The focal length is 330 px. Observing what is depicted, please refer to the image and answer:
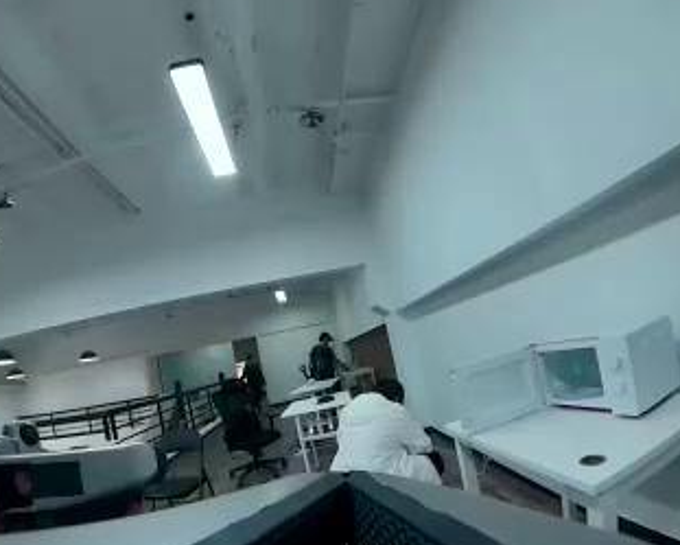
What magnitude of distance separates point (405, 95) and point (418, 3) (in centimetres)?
71.5

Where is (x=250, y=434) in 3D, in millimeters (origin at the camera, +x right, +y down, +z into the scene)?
(-1001, 1755, 3301)

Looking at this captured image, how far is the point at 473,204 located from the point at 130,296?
3.819m

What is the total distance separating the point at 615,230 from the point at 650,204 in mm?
196

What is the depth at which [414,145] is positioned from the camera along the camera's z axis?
8.175 feet

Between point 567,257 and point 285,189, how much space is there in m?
3.475

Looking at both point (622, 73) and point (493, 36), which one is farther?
point (493, 36)

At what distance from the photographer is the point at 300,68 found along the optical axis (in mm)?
2482

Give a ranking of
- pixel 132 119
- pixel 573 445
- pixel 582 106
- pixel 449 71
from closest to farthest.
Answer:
pixel 573 445, pixel 582 106, pixel 449 71, pixel 132 119

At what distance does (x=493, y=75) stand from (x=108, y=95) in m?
2.822

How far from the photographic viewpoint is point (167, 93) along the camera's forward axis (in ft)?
8.155

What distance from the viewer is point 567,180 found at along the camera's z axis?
1.160m

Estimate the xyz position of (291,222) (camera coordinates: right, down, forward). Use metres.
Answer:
(-0.597, -0.629, 4.098)

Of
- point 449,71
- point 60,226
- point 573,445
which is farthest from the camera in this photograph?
point 60,226

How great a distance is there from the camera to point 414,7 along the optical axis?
1.863 meters

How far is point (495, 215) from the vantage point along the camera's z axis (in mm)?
1685

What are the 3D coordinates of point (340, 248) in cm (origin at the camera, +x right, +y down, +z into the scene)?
(-0.1, -29.9, 408.1)

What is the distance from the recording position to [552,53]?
1.061m

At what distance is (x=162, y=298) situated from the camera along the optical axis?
144.98 inches

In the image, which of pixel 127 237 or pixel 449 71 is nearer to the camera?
pixel 449 71

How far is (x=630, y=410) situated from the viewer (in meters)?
0.716

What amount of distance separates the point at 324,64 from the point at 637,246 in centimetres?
246.9
